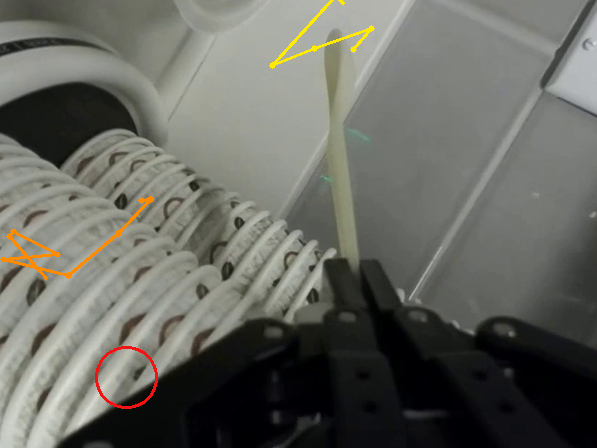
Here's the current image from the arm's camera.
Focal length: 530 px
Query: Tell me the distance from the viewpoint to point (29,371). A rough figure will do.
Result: approx. 14 centimeters
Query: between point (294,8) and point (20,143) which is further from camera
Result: point (294,8)
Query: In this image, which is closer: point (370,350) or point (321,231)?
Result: point (370,350)
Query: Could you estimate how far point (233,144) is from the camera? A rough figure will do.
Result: approx. 37 centimeters
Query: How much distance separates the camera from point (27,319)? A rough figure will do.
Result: approx. 14 centimeters
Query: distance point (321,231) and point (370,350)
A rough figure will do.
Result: approx. 26 centimeters
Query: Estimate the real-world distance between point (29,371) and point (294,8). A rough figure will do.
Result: approx. 31 centimeters
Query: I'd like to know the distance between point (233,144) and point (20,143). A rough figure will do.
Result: approx. 19 centimeters
